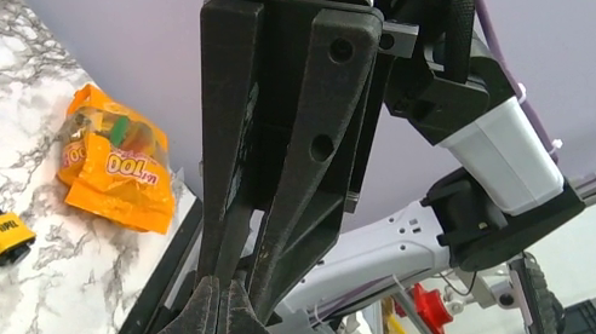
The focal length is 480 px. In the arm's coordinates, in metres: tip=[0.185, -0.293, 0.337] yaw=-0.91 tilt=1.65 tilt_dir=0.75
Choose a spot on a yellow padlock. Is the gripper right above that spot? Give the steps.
Yellow padlock: at (4, 237)
Spot straight below the gripper: below the image
Offset right in the image ≈ -0.003 m
Offset up in the image ≈ 0.220 m
Image right, in the arm's axes = (cos(yaw), sin(yaw)) = (cos(-0.91), sin(-0.91)) = (0.614, -0.790)
Image up, in the arm's axes = (-sin(yaw), cos(yaw)) = (0.790, 0.614)
Move = offset right * image right + offset up * image up = -0.003 * (0.614, -0.790) + 0.220 * (0.790, 0.614) = (0.172, 0.137) m
Target = tip + move = (0.185, -0.293) + (0.172, 0.137) = (0.357, -0.156) m
Length of the move = sqrt(0.172^2 + 0.137^2) = 0.220 m
Lined up (within 0.02 m)? 0.220 >= 0.02, so no
